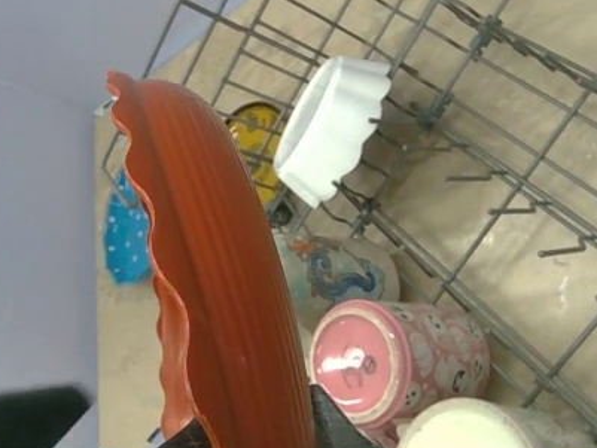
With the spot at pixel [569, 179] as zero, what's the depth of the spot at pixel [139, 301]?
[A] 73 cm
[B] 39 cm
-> [B] 39 cm
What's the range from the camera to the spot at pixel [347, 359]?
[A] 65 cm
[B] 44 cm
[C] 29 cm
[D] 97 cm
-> [B] 44 cm
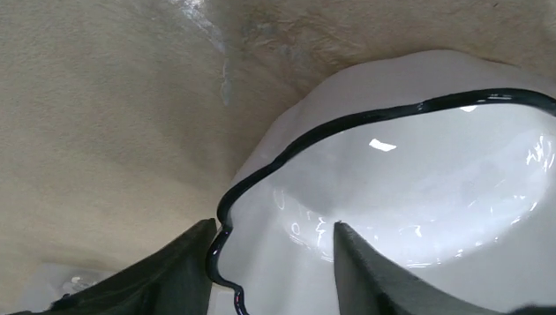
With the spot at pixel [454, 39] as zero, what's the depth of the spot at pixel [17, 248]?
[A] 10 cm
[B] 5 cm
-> [A] 10 cm
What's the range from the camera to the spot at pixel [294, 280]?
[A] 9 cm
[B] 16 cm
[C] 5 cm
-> [B] 16 cm
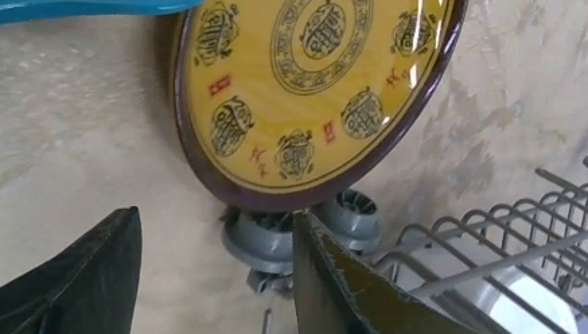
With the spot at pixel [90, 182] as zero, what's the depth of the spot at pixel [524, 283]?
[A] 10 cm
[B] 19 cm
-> [A] 10 cm
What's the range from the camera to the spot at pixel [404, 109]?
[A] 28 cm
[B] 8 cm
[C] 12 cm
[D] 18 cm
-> [A] 28 cm
